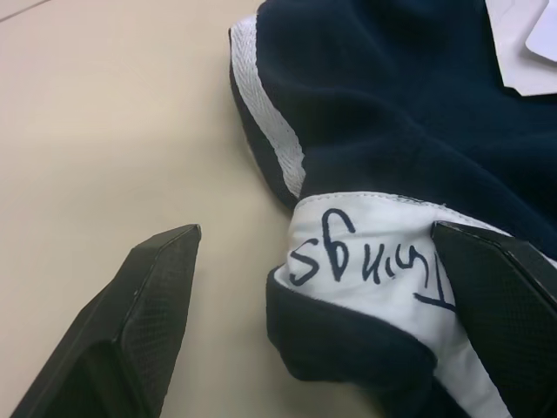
Is it more than 5 cm from the camera to the white collar panel at (374, 262)? Yes.
Pixel (139, 296) and pixel (385, 202): which of them is farther from the lens? pixel (385, 202)
Estimate depth: pixel (526, 264). Answer in centimeters. Its depth is about 6.7 cm.
Which is further into the scene, pixel (406, 306) or pixel (446, 144)? That would be pixel (446, 144).
Not the pixel distance, the real one: how far is the white collar panel at (374, 262) from pixel (446, 144)? Answer in centimeters. Close to 4.7 cm.
